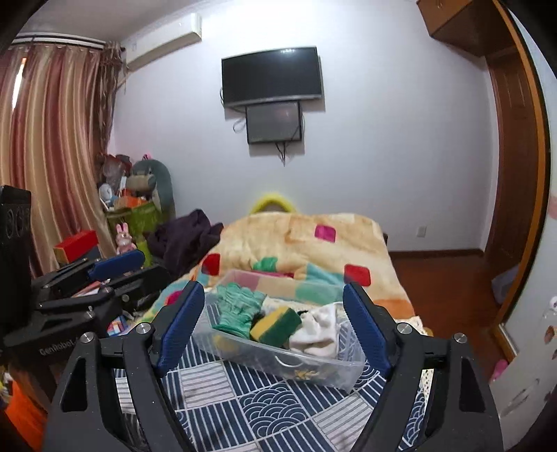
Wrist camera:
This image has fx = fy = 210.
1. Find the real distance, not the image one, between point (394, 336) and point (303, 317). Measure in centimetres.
Best guess: 23.4 cm.
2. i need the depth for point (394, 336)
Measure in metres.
0.068 m or so.
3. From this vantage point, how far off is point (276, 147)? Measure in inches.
It's 59.5 in away.
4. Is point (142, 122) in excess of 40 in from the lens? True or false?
True.
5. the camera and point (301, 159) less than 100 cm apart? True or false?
False.
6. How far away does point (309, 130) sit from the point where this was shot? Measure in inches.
That's 56.0 in.
